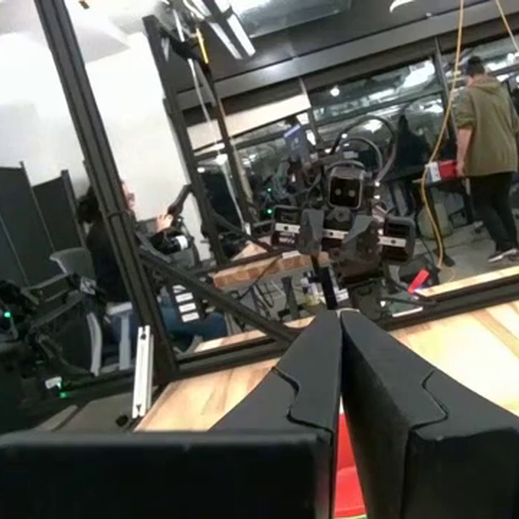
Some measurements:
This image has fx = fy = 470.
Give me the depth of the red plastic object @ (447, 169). 3.567 meters
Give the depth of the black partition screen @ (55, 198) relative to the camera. 3.433 meters
